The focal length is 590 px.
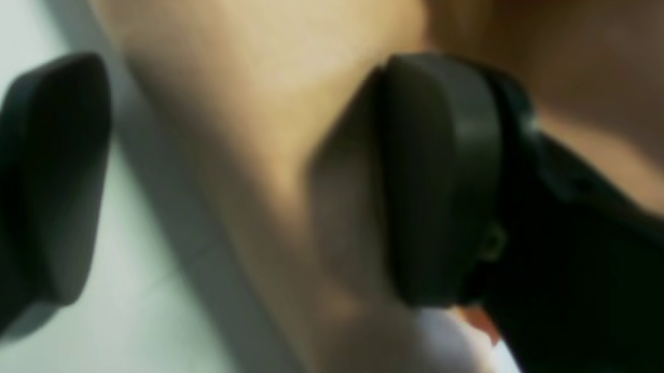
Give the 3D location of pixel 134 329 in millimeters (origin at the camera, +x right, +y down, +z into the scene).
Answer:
(-40, 29, 117)

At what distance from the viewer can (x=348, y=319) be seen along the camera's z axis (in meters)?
0.101

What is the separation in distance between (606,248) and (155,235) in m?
0.083

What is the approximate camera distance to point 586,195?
78 mm

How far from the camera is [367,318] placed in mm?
102

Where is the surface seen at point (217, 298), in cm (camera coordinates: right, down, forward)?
(-2.4, 2.3, 12.3)

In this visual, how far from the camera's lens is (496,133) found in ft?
0.262

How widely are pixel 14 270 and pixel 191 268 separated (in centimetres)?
4.4

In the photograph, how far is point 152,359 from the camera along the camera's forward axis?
11.7cm

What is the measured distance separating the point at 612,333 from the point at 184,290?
7.9cm

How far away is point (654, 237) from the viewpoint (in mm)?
67

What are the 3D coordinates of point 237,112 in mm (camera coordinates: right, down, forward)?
(-16, -13, 99)

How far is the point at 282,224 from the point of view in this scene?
0.099m

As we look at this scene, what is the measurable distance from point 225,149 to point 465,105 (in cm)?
4.1

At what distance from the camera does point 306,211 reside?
99 mm

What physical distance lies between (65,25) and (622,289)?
0.111 m

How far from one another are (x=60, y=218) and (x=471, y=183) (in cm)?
6.0

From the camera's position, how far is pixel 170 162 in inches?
4.84
